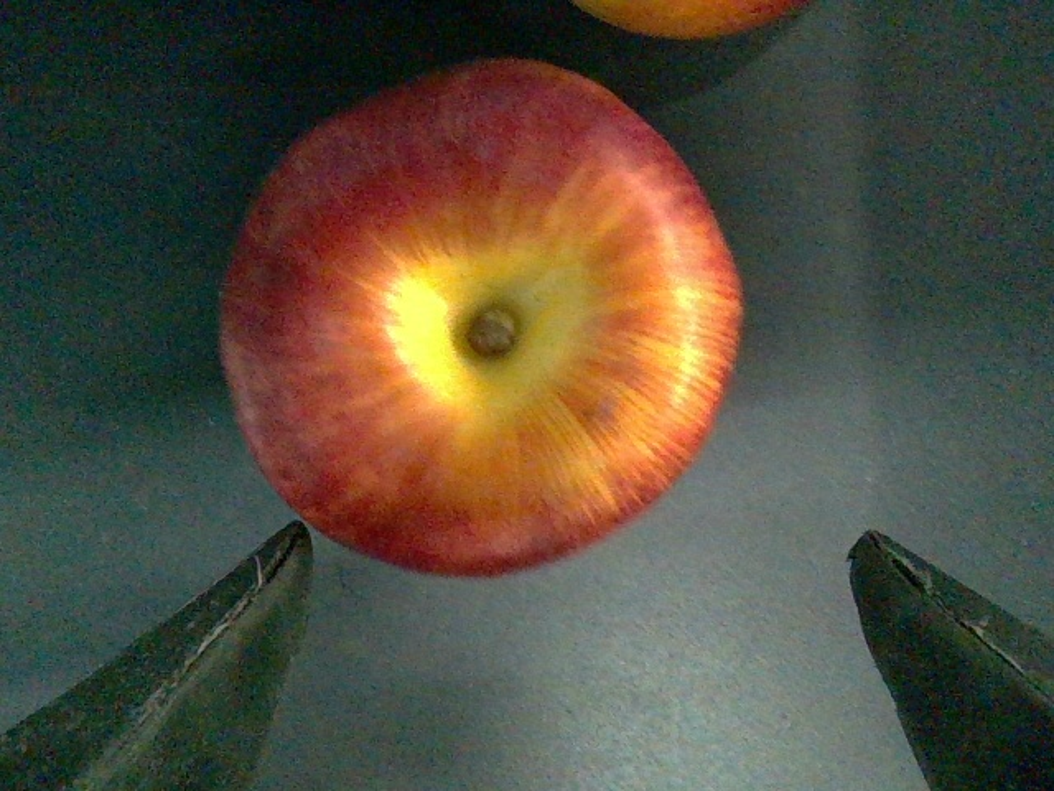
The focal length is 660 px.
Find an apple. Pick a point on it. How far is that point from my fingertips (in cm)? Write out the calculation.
Where the fingertips would meet: pixel (579, 550), depth ~ 10.0 cm
Apple: pixel (481, 305), depth ~ 8.5 cm
Forward = object depth - fingertip depth = 8.5 - 10.0 = -1.5 cm
Right of the fingertips ~ -1.4 cm
Down from the fingertips ~ -3.5 cm
Distance = sqrt(forward**2 + right**2 + down**2) = sqrt((-1.5)**2 + (-1.4)**2 + (-3.5)**2) = 4.1 cm
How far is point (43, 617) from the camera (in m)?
0.150
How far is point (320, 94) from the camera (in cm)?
14.4
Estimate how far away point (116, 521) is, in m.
0.149
